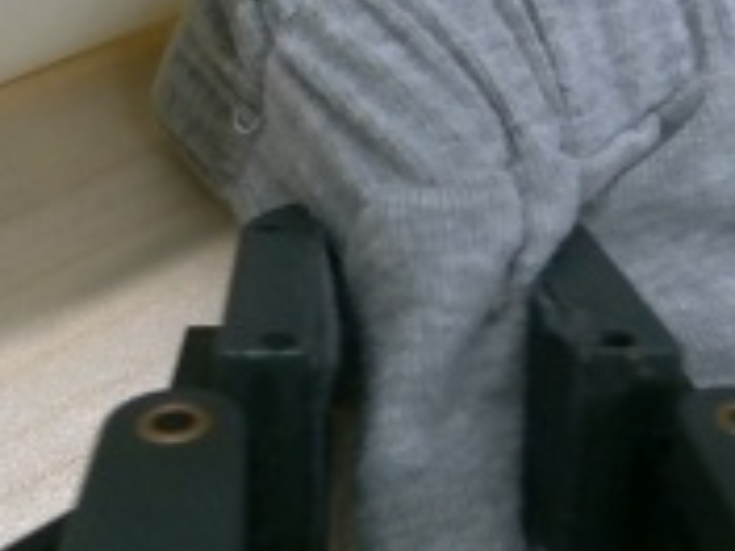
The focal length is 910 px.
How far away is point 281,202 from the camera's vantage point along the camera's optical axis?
0.099 meters

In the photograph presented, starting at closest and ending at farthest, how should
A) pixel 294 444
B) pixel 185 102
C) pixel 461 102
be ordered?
pixel 294 444
pixel 461 102
pixel 185 102

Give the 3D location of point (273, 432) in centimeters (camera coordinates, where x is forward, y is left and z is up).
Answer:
(7.3, 0.8, -1.2)

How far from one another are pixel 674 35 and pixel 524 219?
0.033 m

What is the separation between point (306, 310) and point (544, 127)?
0.036m

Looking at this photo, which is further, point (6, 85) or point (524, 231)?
point (6, 85)

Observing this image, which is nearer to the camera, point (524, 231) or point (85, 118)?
point (524, 231)

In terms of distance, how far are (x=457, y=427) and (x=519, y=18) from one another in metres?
0.044

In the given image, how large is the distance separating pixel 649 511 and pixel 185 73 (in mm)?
78

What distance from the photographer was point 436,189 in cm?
9.0

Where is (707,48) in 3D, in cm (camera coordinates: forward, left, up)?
(10.7, -4.0, 2.7)

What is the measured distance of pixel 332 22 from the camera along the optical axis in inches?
3.60

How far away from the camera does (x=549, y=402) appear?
0.080 meters

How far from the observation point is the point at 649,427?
7.3 centimetres

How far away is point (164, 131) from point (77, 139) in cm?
1.3

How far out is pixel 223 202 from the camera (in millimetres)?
115

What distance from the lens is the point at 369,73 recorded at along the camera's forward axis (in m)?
0.092

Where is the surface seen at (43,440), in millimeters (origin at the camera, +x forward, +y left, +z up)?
(108, 38, -19)

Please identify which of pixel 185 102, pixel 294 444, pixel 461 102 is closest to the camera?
pixel 294 444

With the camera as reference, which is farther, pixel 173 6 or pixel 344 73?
pixel 173 6

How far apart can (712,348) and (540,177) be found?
26mm

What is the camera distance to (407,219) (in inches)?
3.47

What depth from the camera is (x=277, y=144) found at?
0.318ft
